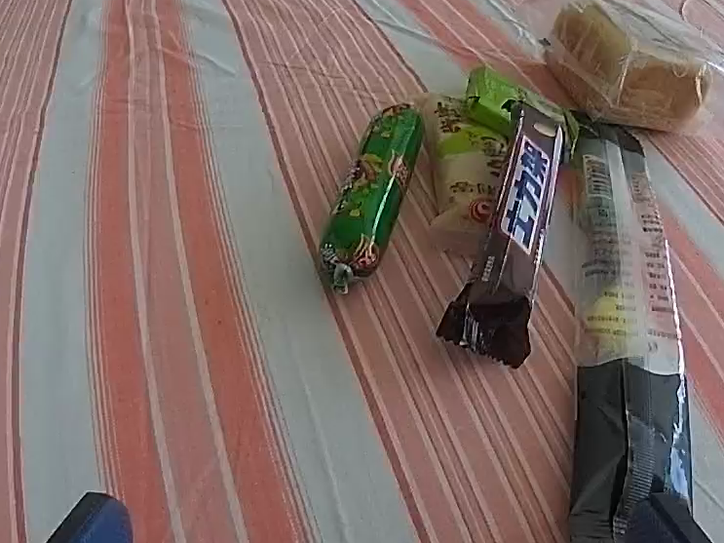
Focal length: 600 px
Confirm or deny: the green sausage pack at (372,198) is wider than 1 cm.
yep
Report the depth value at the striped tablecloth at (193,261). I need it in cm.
20.6 cm
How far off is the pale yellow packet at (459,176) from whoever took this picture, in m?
0.221 m
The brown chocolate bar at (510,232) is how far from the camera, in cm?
18.9 cm
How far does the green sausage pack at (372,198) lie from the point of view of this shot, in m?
0.200 m
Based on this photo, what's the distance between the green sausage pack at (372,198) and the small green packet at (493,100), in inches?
3.7 in
